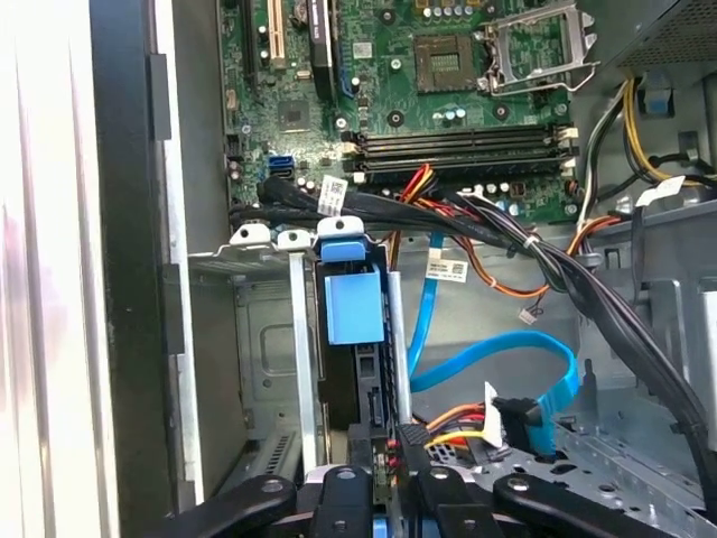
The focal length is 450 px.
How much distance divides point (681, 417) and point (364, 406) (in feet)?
0.464

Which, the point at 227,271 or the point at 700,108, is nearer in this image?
the point at 227,271

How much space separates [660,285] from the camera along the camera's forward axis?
0.239m

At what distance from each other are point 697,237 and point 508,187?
0.391ft

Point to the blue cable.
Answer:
(501, 341)

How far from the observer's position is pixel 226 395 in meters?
0.269

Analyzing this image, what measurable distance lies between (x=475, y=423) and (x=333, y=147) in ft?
0.682

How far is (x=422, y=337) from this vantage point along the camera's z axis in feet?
0.854

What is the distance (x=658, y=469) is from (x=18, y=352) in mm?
426

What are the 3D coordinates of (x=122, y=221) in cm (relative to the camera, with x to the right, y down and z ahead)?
(-7.9, -1.8, 15.0)

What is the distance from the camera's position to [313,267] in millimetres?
176

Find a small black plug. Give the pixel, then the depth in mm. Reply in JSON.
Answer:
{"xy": [409, 435], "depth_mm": 145}

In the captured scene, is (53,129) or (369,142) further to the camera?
(53,129)

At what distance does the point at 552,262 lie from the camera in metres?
0.242

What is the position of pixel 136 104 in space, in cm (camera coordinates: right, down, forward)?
(-7.6, -5.8, 15.2)

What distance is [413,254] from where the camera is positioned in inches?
12.76

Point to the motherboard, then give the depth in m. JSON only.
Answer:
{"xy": [448, 91], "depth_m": 0.314}

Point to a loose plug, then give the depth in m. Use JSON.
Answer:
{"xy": [506, 414], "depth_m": 0.130}

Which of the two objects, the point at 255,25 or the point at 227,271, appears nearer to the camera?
the point at 227,271

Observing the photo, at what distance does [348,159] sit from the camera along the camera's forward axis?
1.006ft

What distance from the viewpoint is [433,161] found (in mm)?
303
